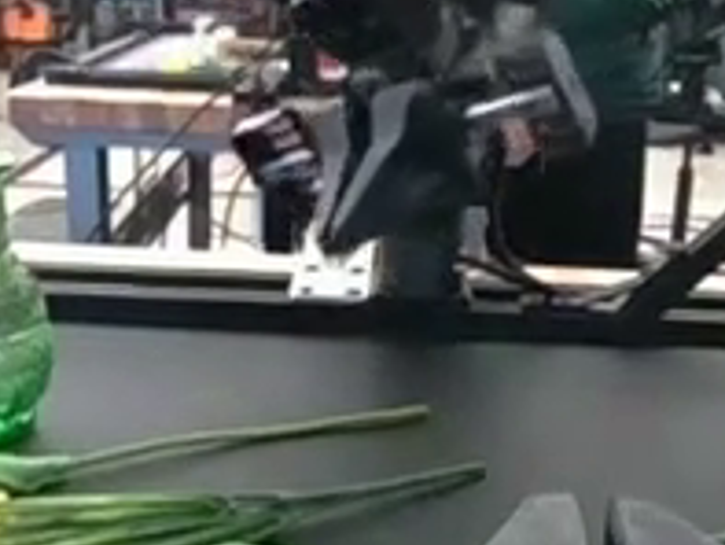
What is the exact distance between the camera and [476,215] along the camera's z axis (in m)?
0.80

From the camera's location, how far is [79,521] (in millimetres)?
471

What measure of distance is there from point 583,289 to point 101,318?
31.8cm

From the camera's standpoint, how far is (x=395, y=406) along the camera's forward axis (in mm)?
658

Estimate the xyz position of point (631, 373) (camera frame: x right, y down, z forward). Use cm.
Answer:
(16.5, 6.2, 71.4)

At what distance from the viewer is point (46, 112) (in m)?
1.90

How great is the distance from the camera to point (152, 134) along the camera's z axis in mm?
1877

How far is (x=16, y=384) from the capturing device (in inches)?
23.45

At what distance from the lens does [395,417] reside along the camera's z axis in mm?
637

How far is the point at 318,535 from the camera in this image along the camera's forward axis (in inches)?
20.28

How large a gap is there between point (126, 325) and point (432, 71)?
0.32m

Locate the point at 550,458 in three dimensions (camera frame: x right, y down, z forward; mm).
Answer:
(96, 94, 593)

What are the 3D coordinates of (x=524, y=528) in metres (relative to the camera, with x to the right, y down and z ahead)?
(0.013, 0.020, 0.092)

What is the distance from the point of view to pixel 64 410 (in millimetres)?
649
